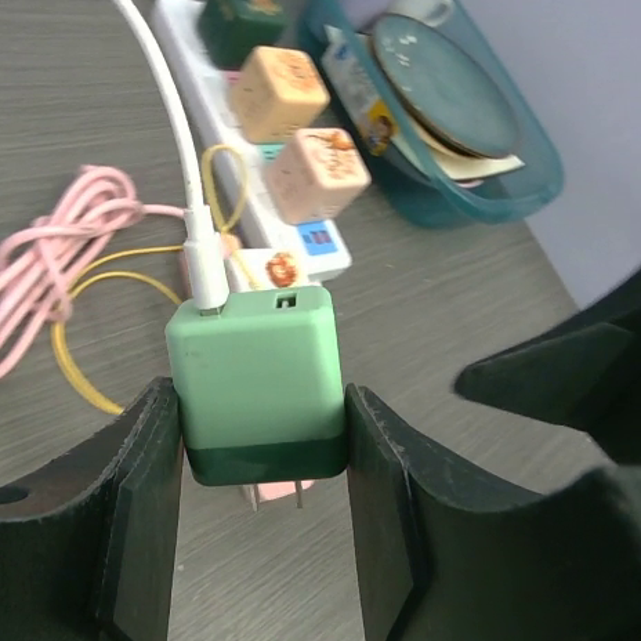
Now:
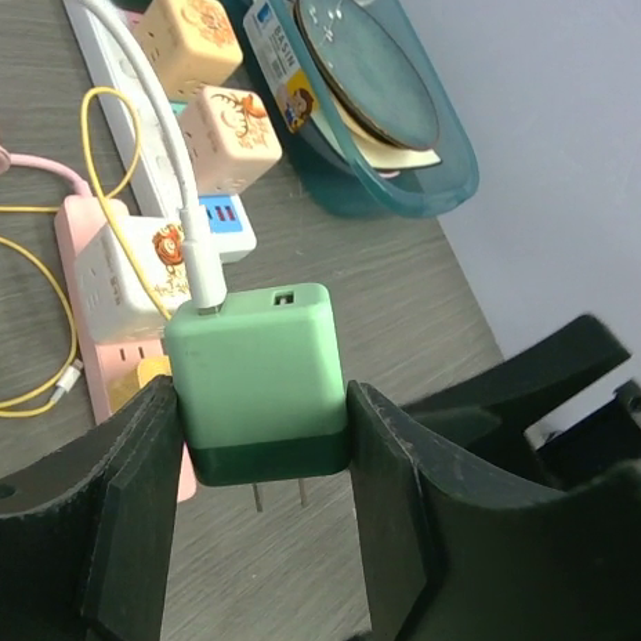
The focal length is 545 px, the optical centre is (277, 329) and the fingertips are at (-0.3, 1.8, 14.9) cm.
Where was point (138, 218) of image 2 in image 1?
[253, 250]
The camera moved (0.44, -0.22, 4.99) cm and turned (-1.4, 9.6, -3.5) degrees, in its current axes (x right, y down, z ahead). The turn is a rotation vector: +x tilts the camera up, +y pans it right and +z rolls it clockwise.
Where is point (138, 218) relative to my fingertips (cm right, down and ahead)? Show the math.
In image 1: (253, 250)
Lens distortion: small
With the camera's turn undone = (253, 250) rotated by (1.4, -9.6, 3.5) degrees = (165, 230)
Shift in x = 165 - 138 = 27 px
Pixels from centre = 165 - 277 = -112 px
Depth = (focal length · move right - pixels from centre · move ahead) / shift = (545 · 0.44 - (-112) · 4.99) / 27 = (239.8 - (-558.88)) / 27 = 798.68 / 27 = 29.6 cm
Right of the camera = (x - centre x) · depth / focal length = (138 - 277) · 29.6 / 545 = -7.5 cm
Down from the camera = (y - centre y) · depth / focal length = (218 - 329) · 29.6 / 545 = -6.0 cm
Offset = (right, down, depth) - fingertips = (-7.5, -6.0, 29.6) - (-0.3, 1.8, 14.9) = (-7.2, -7.8, 14.7) cm
Between the fingers? no
